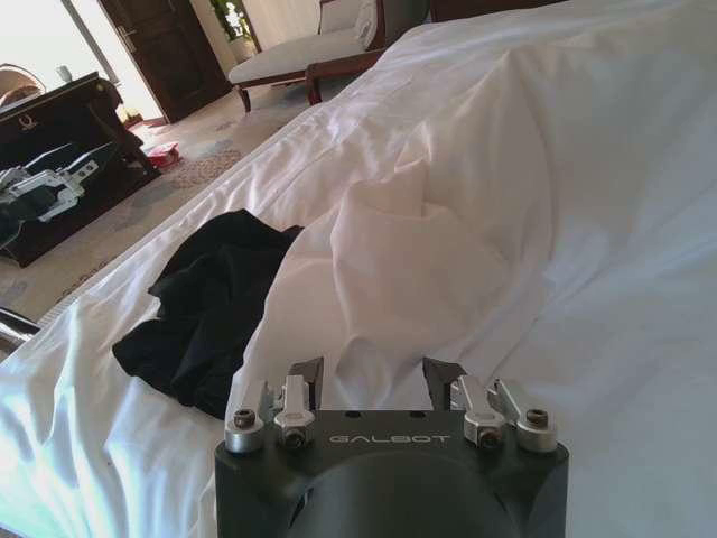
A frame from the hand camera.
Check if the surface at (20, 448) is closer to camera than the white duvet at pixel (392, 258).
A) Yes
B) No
B) No

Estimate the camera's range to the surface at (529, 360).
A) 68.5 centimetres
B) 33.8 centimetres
B) 33.8 centimetres

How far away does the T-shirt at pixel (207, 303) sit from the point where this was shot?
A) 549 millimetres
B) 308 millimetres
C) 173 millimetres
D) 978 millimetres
A) 549 millimetres

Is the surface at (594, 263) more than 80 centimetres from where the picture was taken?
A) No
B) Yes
A) No

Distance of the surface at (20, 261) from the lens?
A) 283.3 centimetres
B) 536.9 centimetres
A) 283.3 centimetres

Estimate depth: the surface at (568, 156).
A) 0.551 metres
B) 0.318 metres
B) 0.318 metres

